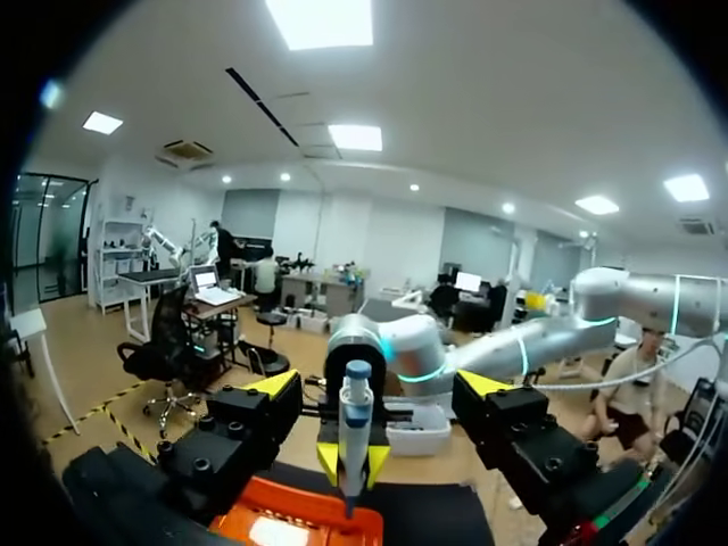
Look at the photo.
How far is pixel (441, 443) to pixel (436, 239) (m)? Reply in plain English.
The distance of pixel (441, 443) from pixel (436, 239) is about 4.298 m.
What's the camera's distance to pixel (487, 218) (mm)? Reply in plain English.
Pixel (487, 218) has a depth from the camera of 4939 mm.
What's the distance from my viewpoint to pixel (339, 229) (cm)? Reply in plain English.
Relative to the camera, pixel (339, 229) sits at a depth of 483.2 cm.
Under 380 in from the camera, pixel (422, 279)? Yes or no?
yes
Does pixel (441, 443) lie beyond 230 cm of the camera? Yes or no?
no
